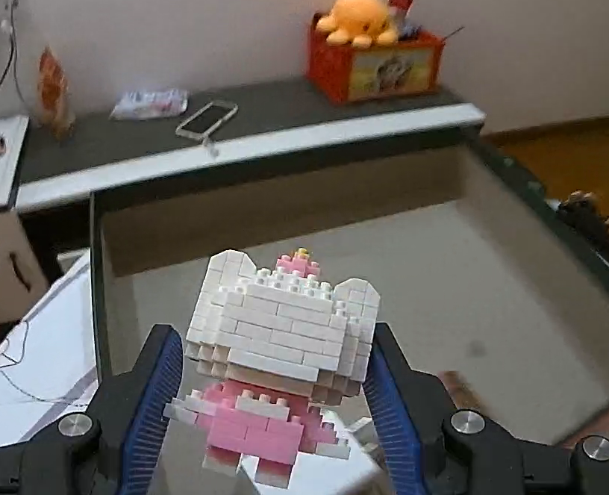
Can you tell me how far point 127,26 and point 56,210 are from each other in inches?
19.78

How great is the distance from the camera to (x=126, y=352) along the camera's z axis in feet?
0.771

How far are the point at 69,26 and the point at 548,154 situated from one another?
75.14 inches

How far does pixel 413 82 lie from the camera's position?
3.882 feet

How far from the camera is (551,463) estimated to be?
0.069 meters

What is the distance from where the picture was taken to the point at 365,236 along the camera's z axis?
32.6 centimetres

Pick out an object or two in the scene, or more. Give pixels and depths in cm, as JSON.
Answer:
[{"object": "low cabinet", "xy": [248, 130], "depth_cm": 103.6}, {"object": "orange plush", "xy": [356, 22], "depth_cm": 102.5}, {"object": "open pink box", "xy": [539, 324], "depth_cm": 27.1}]

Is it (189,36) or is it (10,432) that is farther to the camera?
(189,36)

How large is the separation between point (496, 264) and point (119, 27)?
1.061m

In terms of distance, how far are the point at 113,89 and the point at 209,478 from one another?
1132 millimetres

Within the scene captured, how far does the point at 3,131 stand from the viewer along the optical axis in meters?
0.948

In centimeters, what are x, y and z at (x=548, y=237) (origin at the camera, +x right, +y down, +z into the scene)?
(16.4, -0.4, 27.9)

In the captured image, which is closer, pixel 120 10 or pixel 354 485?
pixel 354 485

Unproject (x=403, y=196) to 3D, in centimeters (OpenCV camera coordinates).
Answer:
(7.6, -3.8, 34.8)

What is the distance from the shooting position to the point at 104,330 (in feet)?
0.672

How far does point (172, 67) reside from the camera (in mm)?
1117

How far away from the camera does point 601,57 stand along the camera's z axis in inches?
68.16

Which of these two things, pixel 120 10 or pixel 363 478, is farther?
pixel 120 10
